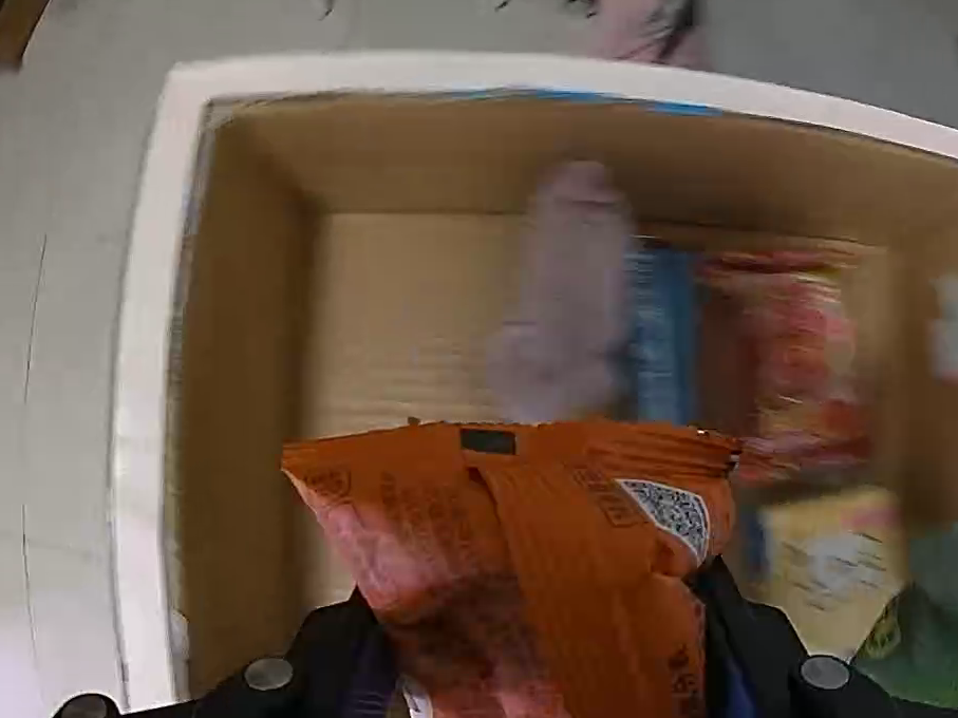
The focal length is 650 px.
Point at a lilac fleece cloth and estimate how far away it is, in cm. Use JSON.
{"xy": [557, 353], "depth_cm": 26.7}
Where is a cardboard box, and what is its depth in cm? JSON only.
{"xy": [352, 243], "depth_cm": 29.4}
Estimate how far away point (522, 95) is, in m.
0.20
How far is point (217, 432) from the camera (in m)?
0.21
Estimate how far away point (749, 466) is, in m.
0.27
